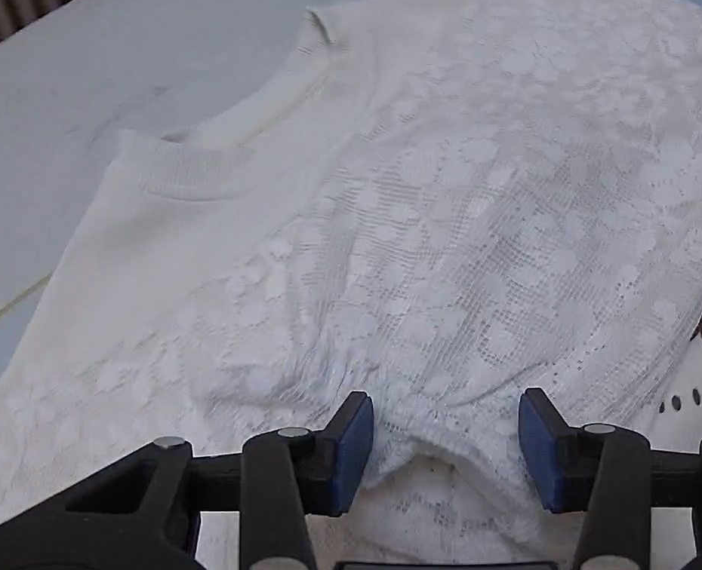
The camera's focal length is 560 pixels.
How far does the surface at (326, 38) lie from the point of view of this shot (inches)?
12.0 inches
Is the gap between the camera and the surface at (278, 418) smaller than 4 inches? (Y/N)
N
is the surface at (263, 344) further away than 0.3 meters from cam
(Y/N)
N
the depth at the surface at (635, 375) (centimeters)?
15.6 centimeters
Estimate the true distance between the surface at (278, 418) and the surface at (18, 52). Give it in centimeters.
40.4 centimeters
